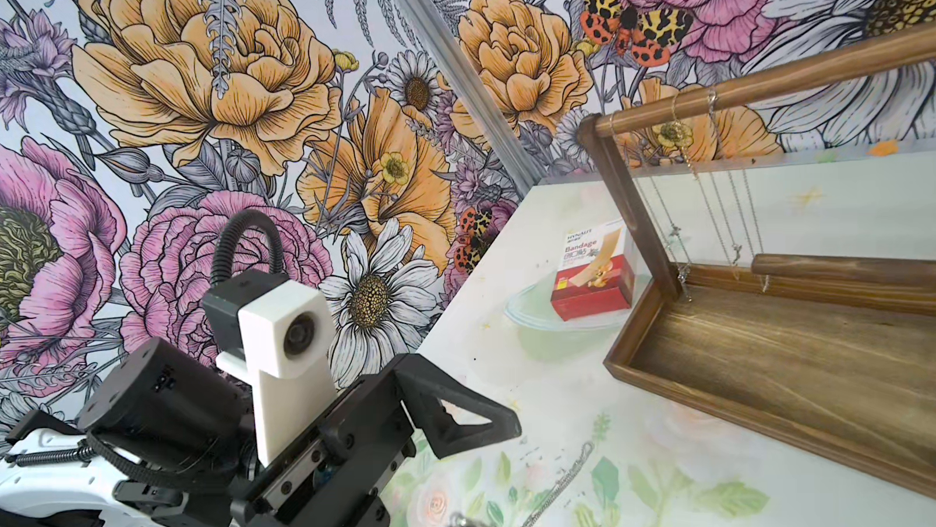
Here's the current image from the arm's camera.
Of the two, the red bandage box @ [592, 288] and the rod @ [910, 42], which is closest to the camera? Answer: That's the rod.
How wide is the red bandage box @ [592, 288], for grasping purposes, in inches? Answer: 4.1 inches wide.
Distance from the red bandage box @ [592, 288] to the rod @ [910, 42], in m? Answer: It's about 0.351 meters.
